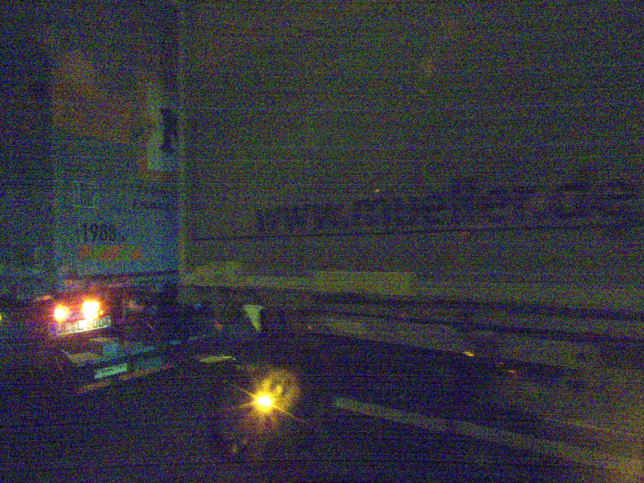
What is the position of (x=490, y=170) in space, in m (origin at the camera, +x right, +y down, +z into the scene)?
(0.63, -0.25, 1.46)

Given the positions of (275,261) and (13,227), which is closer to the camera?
(275,261)

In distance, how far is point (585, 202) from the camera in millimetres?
1233

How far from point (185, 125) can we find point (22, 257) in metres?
2.28

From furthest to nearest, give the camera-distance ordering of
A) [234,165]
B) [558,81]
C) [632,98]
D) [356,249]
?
[234,165] > [356,249] > [558,81] > [632,98]

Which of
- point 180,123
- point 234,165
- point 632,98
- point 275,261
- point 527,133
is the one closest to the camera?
point 632,98

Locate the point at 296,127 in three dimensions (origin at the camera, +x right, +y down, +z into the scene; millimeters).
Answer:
(-116, -506, 1841)

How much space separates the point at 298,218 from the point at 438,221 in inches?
28.9

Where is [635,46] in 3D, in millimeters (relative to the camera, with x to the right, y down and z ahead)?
(875, -524, 1079)

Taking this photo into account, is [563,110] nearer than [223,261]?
Yes

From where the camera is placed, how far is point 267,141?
2.06 metres

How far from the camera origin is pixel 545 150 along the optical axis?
4.15ft

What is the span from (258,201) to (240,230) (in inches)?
7.2

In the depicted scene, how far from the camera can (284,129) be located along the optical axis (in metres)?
1.92

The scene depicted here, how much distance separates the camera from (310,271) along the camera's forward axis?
179 centimetres

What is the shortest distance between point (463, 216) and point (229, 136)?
1336 millimetres

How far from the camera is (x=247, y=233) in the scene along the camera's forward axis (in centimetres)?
212

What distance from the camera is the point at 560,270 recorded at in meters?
1.23

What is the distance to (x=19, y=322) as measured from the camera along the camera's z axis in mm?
4250

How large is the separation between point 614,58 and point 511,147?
353 mm

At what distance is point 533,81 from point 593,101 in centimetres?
18

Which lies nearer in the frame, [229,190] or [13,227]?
[229,190]

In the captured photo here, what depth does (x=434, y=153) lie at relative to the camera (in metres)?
1.46
